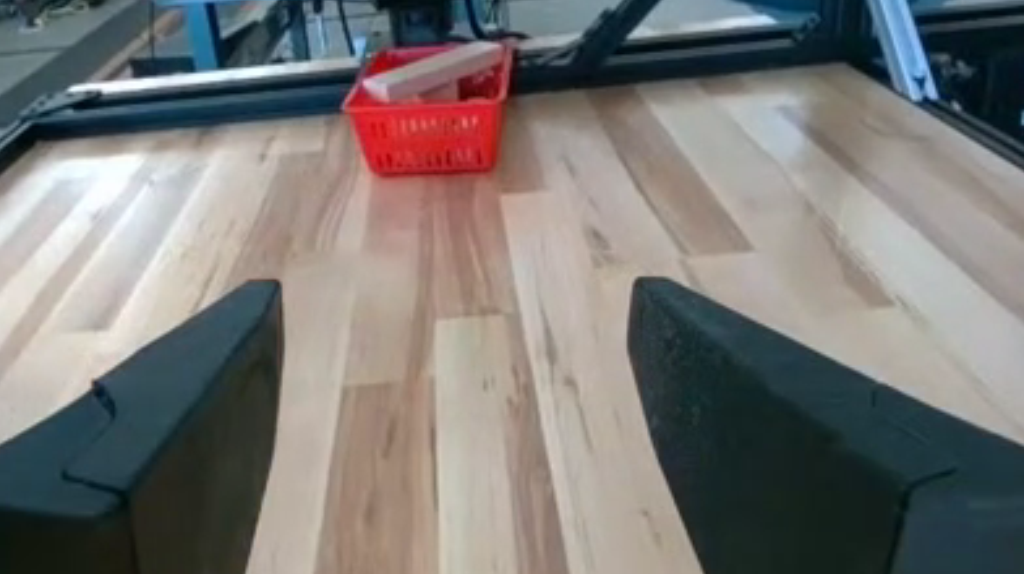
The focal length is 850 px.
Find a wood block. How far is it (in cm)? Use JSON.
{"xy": [414, 79], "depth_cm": 65.4}
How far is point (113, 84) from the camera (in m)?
0.877
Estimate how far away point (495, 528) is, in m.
0.309
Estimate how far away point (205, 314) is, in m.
0.093
